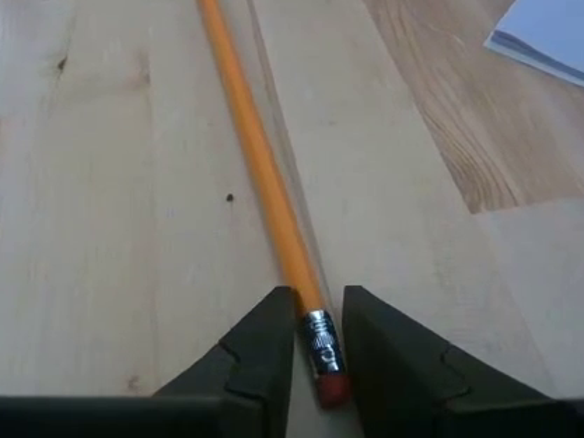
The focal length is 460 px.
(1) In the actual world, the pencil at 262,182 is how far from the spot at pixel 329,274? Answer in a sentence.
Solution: The spot at pixel 329,274 lies at a distance from the pencil at 262,182 of about 33 mm.
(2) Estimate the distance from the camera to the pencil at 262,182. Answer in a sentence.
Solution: Along the camera's viewing axis, the pencil at 262,182 is 129 mm out.
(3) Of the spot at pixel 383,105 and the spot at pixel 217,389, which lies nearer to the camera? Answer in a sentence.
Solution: From the camera's viewpoint, the closer of the spot at pixel 383,105 and the spot at pixel 217,389 is the spot at pixel 217,389.
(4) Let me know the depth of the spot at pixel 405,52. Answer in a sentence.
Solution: The camera sees the spot at pixel 405,52 at a depth of 160 mm.
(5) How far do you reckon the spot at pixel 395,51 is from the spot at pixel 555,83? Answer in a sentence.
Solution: The estimated distance from the spot at pixel 555,83 to the spot at pixel 395,51 is 53 mm.
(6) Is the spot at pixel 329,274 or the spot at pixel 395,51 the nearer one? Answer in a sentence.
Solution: Between the spot at pixel 329,274 and the spot at pixel 395,51, the one that comes first in depth is the spot at pixel 329,274.
